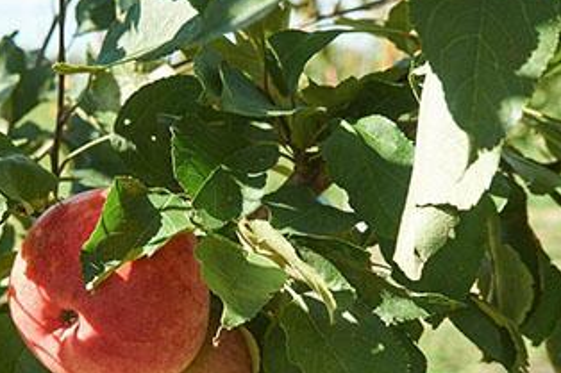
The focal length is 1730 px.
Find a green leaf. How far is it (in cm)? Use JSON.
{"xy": [440, 182], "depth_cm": 63.7}
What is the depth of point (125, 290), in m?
0.76
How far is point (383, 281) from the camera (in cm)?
71.2
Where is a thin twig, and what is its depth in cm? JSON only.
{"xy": [59, 77], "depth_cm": 79.1}
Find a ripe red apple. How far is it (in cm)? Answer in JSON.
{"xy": [109, 313], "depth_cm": 75.7}
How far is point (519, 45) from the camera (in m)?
0.61
